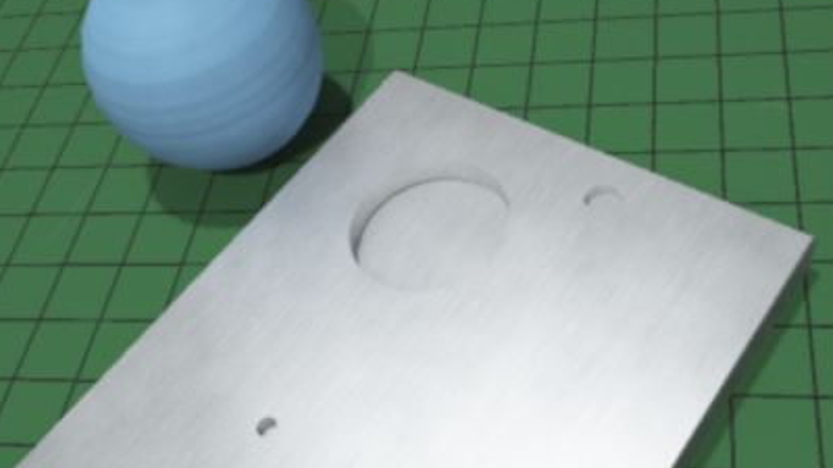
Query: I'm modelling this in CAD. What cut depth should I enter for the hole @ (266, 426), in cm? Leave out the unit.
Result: 0.4
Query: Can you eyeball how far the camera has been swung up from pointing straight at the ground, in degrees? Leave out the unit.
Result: 40
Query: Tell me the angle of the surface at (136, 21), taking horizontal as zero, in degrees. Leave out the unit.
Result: 34
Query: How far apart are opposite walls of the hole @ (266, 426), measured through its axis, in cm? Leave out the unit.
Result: 0.5
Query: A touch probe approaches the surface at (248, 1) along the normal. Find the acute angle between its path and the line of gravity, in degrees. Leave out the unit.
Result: 49
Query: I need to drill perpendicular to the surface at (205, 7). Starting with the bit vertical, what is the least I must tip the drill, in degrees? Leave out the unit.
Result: 36
